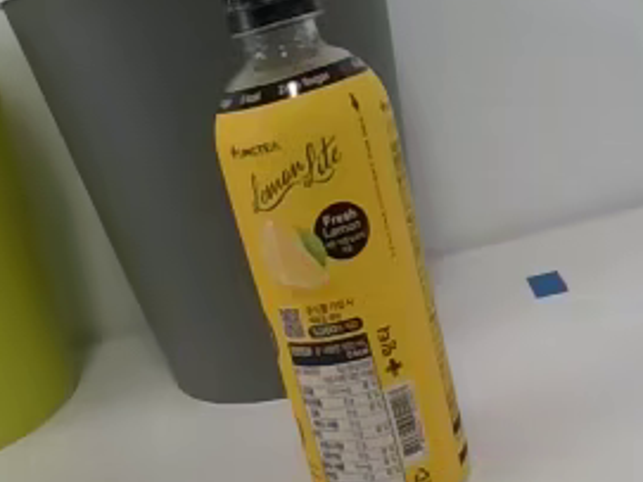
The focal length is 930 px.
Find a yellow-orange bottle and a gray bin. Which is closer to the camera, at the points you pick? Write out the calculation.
Yellow-orange bottle: at (314, 167), depth ≈ 30.7 cm
Gray bin: at (136, 72), depth ≈ 42.7 cm
Compare the depths: 30.7 < 42.7
Answer: yellow-orange bottle
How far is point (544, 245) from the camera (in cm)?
61.4
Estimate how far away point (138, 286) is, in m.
0.516
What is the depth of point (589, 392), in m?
0.416
